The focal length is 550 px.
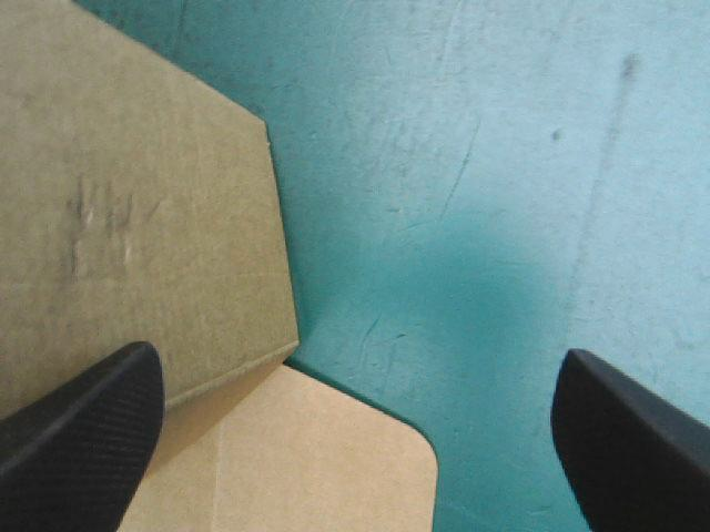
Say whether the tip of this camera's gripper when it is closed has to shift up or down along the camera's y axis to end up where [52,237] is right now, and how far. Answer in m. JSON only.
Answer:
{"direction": "up", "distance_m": 0.033}

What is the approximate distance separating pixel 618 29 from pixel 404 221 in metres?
0.113

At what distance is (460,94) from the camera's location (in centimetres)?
23.1

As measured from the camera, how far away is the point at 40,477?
78 millimetres

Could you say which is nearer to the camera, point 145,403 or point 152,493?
point 145,403

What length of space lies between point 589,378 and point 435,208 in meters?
0.136

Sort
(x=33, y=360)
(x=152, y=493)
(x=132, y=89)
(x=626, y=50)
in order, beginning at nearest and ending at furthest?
(x=33, y=360)
(x=132, y=89)
(x=626, y=50)
(x=152, y=493)

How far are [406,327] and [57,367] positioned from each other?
157 mm

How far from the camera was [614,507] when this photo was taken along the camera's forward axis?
9.8 cm

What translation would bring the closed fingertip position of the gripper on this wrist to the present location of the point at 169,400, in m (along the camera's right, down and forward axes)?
(-0.047, 0.007, 0.014)

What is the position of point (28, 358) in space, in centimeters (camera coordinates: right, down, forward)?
(-5.8, 2.1, 9.9)

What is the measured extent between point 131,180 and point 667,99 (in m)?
0.199

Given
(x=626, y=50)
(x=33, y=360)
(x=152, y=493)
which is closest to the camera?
(x=33, y=360)

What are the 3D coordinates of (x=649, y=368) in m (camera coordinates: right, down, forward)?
(0.118, 0.051, 0.221)

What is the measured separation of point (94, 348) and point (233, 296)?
0.069 meters

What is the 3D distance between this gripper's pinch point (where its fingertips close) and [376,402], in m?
0.128

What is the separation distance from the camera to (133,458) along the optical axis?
0.108 m

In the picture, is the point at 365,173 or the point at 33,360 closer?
the point at 33,360

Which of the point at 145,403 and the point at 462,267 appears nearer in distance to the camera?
the point at 145,403

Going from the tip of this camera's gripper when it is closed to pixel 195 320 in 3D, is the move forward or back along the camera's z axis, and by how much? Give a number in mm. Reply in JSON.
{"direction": "forward", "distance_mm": 33}

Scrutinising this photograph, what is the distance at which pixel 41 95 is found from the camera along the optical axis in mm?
113

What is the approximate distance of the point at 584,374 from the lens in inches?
4.27

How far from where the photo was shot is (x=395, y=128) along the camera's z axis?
0.778 feet

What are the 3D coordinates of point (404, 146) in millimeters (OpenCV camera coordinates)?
(22, -41, 237)

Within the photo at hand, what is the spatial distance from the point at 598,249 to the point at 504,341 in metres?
0.054

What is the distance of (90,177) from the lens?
4.85 inches

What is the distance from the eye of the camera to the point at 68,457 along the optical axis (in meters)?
0.086
